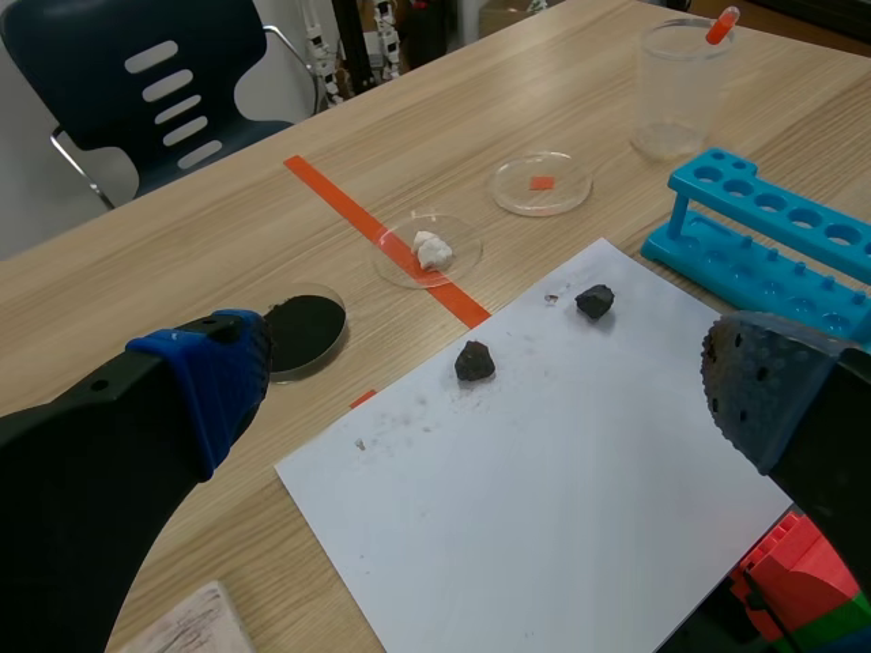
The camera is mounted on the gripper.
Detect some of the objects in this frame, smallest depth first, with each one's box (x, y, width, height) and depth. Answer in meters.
red plastic block: [731, 513, 128, 129]; 0.236 m
white paper sheet: [278, 241, 511, 412]; 0.309 m
black rock: [455, 341, 40, 40]; 0.351 m
black rock: [576, 284, 38, 36]; 0.371 m
blue test tube rack: [641, 148, 230, 199]; 0.373 m
clear petri dish: [264, 283, 84, 101]; 0.404 m
white rock: [416, 237, 37, 34]; 0.428 m
clear plastic cup: [631, 18, 104, 141]; 0.442 m
clear petri dish: [372, 208, 111, 80]; 0.450 m
clear petri dish: [490, 152, 102, 64]; 0.490 m
dark blue chair: [0, 0, 318, 208]; 1.038 m

